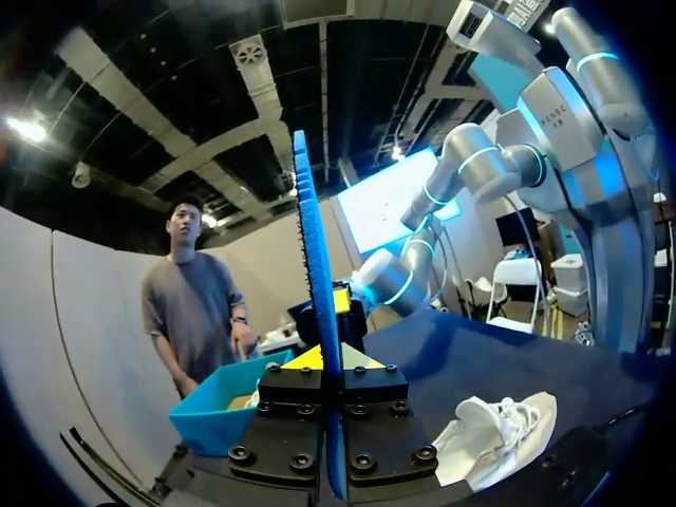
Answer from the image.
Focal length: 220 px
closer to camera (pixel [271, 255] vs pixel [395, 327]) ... Pixel [395, 327].
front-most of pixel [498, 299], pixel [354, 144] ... Pixel [498, 299].
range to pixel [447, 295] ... 7.2 feet.
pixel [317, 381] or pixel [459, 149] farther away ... Pixel [459, 149].
